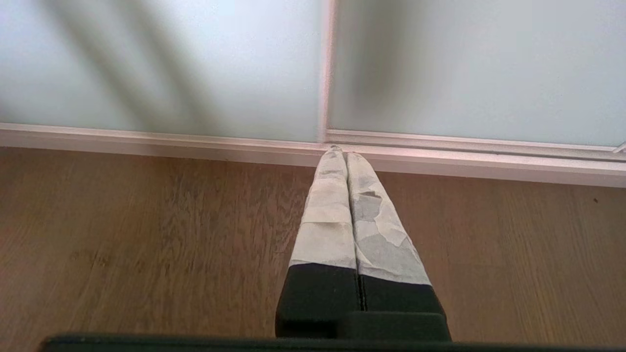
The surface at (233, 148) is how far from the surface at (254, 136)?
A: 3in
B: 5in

A

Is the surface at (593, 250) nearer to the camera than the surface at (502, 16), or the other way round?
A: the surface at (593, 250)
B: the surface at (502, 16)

B

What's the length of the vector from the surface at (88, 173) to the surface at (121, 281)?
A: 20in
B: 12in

B

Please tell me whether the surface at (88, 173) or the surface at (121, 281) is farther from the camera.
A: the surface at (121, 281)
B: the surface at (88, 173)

B

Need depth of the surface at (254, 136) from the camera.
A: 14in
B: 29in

B

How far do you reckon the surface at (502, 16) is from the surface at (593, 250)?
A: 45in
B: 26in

B

